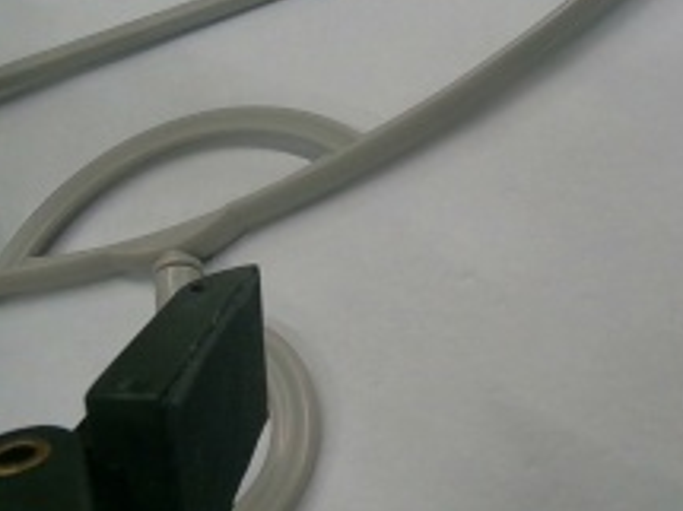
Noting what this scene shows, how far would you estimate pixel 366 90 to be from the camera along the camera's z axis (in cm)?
21.7

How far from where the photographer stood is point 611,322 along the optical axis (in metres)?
0.158

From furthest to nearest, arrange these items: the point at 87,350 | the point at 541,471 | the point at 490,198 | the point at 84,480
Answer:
the point at 87,350 > the point at 490,198 > the point at 541,471 > the point at 84,480

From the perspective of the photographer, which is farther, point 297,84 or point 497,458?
point 297,84

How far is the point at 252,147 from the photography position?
218 mm

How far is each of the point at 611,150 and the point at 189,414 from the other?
14.5 cm

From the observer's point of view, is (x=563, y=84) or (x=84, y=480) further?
(x=563, y=84)

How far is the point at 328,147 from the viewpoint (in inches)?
8.20

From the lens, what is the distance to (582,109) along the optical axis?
0.188 m

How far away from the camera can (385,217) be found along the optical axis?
192mm

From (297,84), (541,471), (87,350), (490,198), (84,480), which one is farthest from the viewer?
(297,84)

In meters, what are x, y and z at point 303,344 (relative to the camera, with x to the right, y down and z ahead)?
(-0.009, 0.023, 0.182)

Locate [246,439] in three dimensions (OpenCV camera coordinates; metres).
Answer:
(-0.012, 0.024, 0.092)

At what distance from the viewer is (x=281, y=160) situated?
0.212 metres

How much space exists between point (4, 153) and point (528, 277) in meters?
0.192

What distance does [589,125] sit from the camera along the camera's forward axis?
7.28 inches

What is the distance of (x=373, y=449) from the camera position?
0.162m

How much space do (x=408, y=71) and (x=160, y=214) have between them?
8.8cm

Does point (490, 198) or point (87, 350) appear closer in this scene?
point (490, 198)

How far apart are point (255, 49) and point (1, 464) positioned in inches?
7.67

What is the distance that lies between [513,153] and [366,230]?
0.046 m

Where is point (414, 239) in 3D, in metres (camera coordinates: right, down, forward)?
(0.020, -0.004, 0.185)

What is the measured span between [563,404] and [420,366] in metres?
0.036
